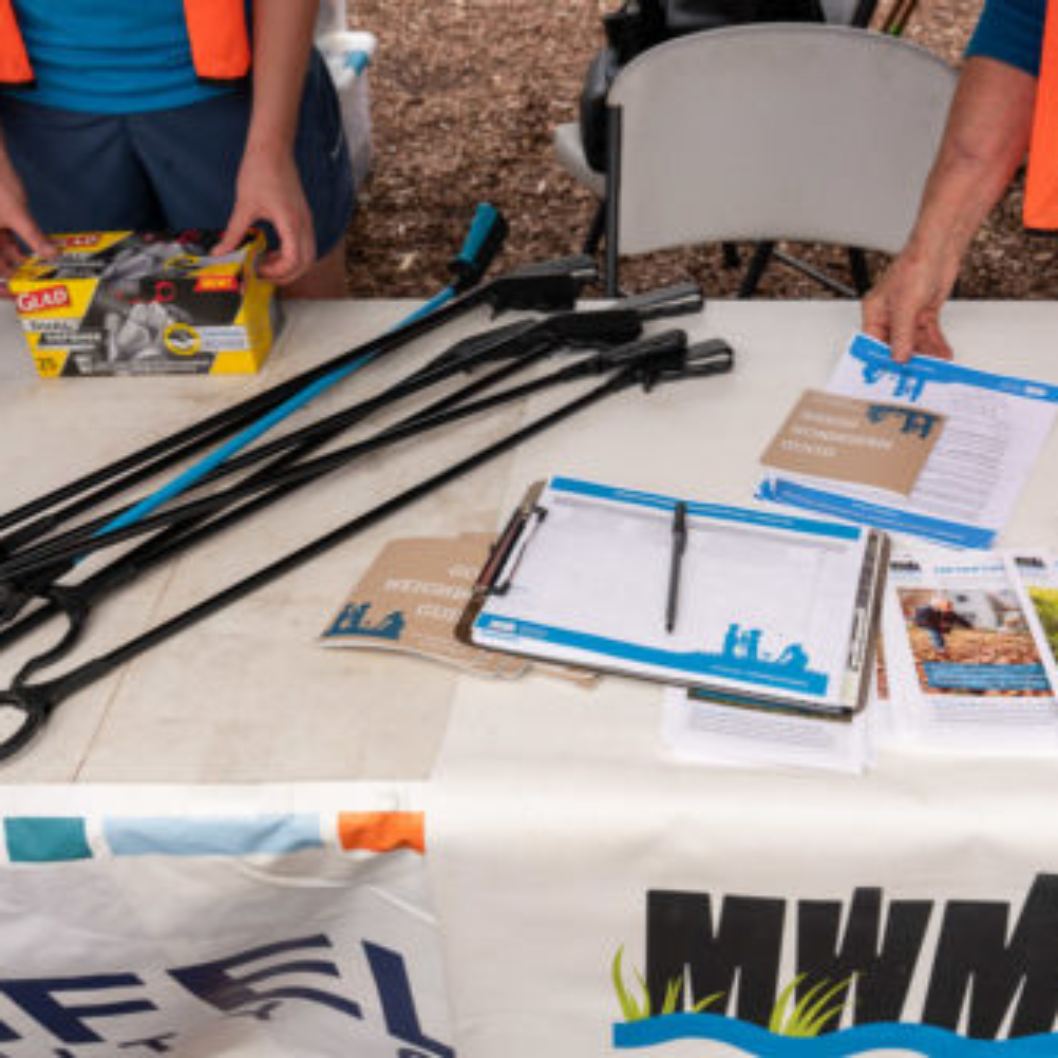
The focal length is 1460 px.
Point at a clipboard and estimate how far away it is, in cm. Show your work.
Position in the image: (701, 581)
Endpoints: (486, 565), (875, 625)
Apparent size = sqrt((875 - 486)^2 + (625 - 565)^2) = 394 px
Real size ≈ 29.1 cm
Depth = focal length * real size / apparent size = 1460 * 29.1 / 394 = 107.8 cm
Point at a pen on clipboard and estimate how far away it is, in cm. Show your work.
Position in the image: (676, 565)
Endpoints: (669, 628), (682, 502)
Apparent size = sqrt((682 - 669)^2 + (628 - 502)^2) = 127 px
Real size ≈ 9.7 cm
Depth = focal length * real size / apparent size = 1460 * 9.7 / 127 = 111.5 cm
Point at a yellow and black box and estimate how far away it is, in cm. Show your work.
Position in the image: (144, 305)
Endpoints: (17, 305), (270, 305)
Apparent size = 270 - 17 = 253 px
Real size ≈ 22.8 cm
Depth = focal length * real size / apparent size = 1460 * 22.8 / 253 = 131.6 cm
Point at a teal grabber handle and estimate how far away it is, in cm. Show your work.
Position in the image: (460, 283)
Endpoints: (99, 530), (505, 229)
Apparent size = sqrt((505 - 99)^2 + (530 - 229)^2) = 505 px
Real size ≈ 49.4 cm
Depth = focal length * real size / apparent size = 1460 * 49.4 / 505 = 142.8 cm
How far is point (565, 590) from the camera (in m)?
1.086
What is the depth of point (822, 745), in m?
0.978
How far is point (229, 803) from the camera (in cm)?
96.6
